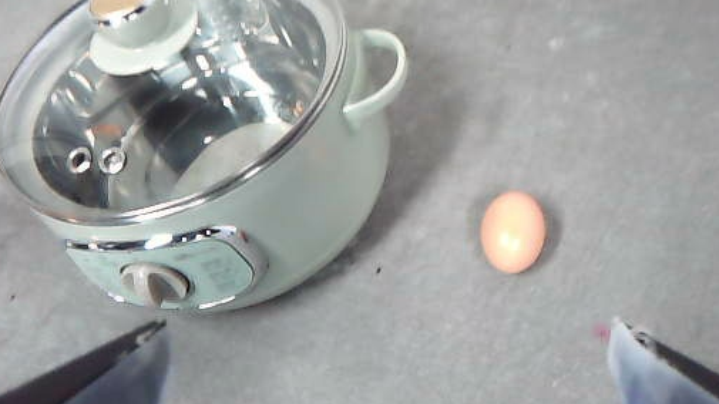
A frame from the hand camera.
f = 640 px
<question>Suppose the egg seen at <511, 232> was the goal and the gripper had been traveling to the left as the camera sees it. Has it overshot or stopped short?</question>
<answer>overshot</answer>
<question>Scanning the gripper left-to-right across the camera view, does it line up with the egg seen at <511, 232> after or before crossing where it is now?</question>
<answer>after</answer>
